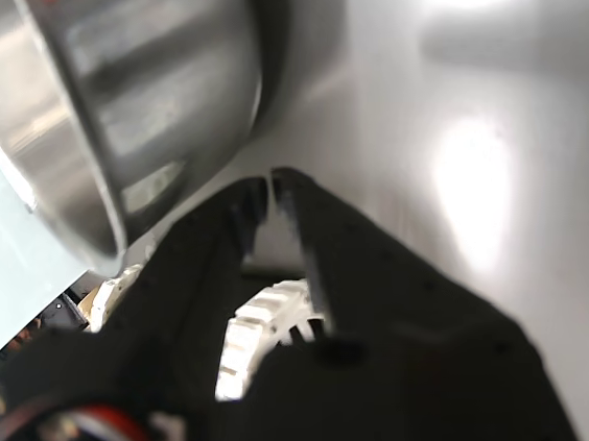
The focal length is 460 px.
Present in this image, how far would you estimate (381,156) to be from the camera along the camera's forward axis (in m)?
0.194

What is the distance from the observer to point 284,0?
0.173 meters

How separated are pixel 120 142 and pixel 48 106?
0.191m

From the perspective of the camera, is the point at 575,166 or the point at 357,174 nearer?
the point at 575,166

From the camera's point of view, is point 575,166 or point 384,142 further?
point 384,142

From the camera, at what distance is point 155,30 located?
132mm

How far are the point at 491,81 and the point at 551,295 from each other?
0.098 meters

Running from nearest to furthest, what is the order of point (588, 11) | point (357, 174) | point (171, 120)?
point (588, 11)
point (171, 120)
point (357, 174)

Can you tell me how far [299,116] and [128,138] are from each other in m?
0.098

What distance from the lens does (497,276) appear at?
0.185 meters

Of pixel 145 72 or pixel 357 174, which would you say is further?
pixel 357 174

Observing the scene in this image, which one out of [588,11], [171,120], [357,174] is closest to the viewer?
[588,11]

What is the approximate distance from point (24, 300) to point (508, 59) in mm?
610

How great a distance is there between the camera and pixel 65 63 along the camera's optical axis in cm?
10.7

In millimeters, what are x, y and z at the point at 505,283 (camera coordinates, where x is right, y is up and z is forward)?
(95, -28, 184)

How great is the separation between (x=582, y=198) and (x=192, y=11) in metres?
0.158

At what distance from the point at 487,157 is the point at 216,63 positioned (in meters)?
0.109

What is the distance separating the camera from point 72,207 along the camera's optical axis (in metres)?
0.260

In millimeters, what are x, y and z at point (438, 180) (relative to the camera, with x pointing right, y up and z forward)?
(60, 17, 182)

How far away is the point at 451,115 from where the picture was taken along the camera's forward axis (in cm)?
16.0

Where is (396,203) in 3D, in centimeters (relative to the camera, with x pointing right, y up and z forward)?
(4.7, 0.8, 20.4)

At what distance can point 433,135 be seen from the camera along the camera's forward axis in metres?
0.170

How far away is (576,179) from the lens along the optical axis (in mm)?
137
